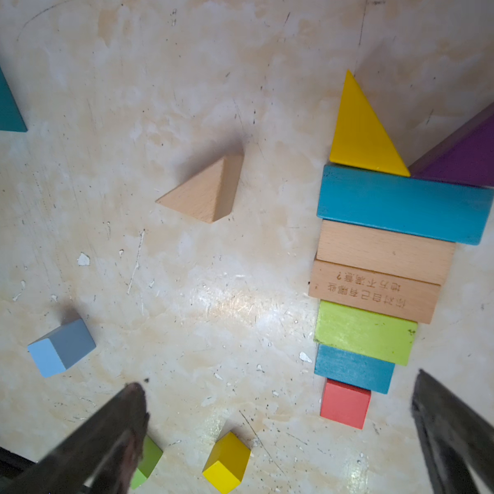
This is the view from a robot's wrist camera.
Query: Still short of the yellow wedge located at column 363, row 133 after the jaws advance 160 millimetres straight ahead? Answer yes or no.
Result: No
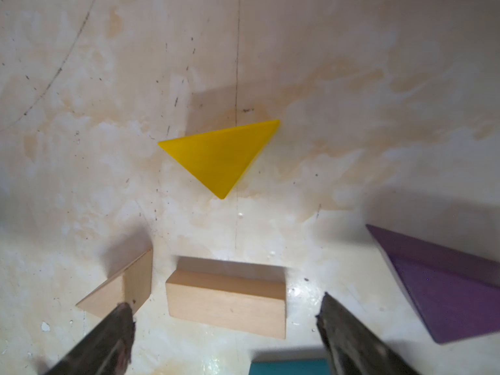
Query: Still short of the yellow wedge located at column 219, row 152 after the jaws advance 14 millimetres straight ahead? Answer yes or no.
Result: Yes
